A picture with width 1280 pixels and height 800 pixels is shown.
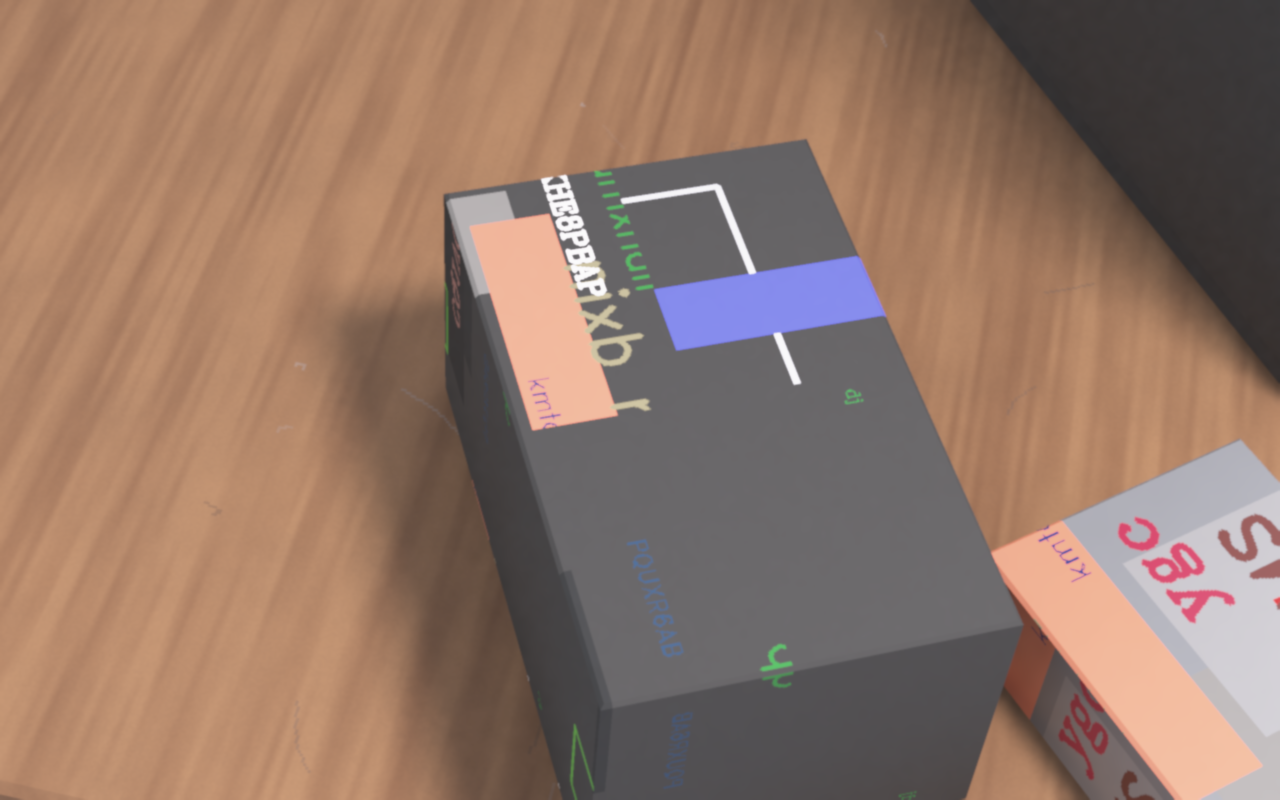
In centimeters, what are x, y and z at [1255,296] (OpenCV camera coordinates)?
(14.2, -2.4, 53.7)

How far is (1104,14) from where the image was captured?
555 mm

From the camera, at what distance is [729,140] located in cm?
58.5

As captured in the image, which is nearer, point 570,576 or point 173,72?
point 570,576

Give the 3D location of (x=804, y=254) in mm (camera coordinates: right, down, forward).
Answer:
(34, -30, 474)

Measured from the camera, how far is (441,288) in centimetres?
54.8

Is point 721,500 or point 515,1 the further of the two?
point 515,1

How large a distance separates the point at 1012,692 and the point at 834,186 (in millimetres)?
151

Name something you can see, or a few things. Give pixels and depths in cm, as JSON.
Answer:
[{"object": "box", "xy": [716, 489], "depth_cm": 43.4}]

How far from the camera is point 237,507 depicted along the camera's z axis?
1.653 ft

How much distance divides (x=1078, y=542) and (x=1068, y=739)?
40 millimetres

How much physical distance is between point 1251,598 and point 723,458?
115 mm

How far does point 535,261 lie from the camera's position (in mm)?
468

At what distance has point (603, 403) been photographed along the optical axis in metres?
0.446

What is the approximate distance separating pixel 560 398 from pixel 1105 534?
4.66 inches

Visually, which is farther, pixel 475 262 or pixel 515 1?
pixel 515 1

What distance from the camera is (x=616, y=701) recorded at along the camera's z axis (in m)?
0.403

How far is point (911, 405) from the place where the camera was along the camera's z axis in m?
0.450
